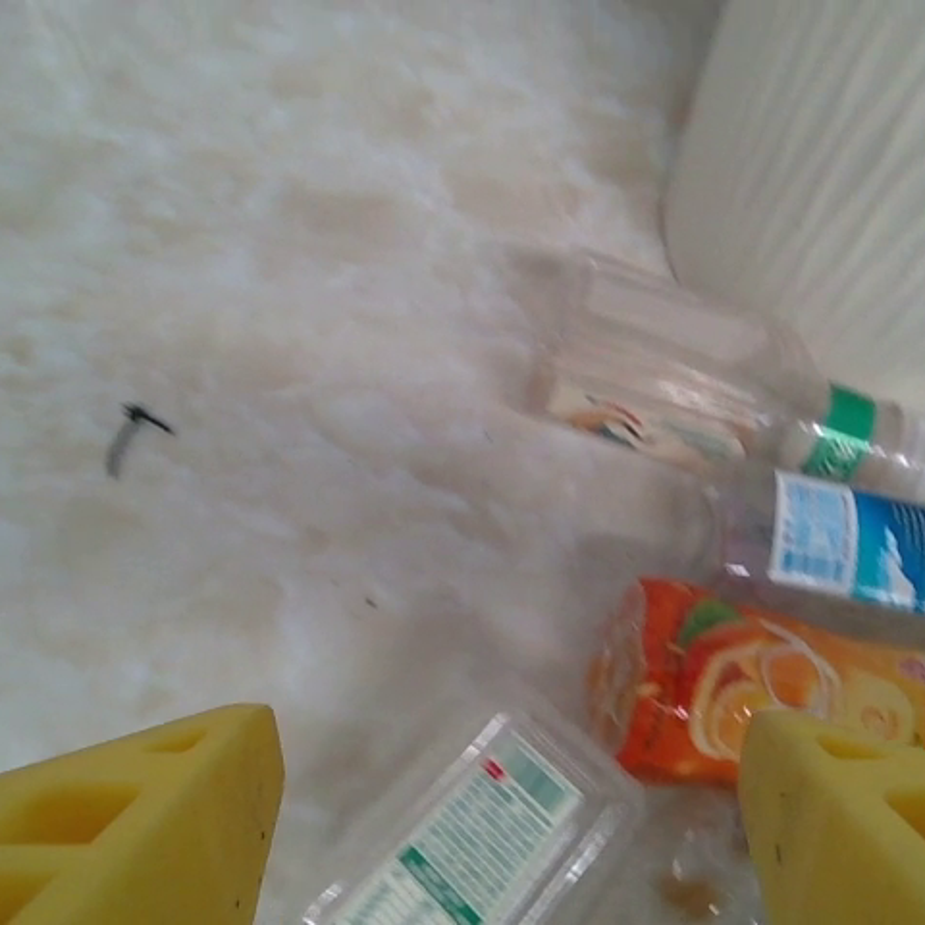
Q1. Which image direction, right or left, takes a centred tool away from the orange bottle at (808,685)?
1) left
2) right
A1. 1

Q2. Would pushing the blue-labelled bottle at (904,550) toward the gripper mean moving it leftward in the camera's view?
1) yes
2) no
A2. 1

